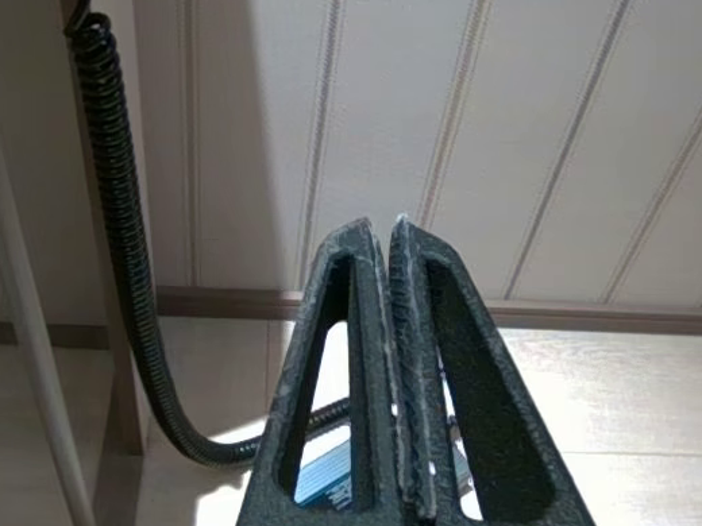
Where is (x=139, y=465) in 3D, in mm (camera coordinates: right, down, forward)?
(-233, 222, 934)

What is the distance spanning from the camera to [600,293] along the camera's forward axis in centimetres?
112.6

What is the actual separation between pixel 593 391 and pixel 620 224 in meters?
0.210

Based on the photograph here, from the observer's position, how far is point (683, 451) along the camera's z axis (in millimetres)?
1033

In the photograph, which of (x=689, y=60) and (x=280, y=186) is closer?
(x=689, y=60)

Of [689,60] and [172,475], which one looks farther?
[172,475]

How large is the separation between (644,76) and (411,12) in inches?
9.49

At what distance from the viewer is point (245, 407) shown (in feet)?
3.287

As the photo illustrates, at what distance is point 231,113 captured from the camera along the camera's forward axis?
833 mm

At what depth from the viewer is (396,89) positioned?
826mm

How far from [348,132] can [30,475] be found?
1.645ft

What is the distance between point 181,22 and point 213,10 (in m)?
0.031

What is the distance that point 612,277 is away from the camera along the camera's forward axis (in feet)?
3.607

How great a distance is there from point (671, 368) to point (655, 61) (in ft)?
1.463

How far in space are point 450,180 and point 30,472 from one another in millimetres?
553

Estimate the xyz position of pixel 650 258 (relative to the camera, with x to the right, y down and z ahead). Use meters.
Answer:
(0.359, -0.006, 1.067)

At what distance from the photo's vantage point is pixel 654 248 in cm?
105.2

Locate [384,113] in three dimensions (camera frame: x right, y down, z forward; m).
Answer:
(0.030, -0.145, 0.848)

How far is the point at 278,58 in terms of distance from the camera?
0.785m

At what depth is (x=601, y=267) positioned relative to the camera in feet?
3.549
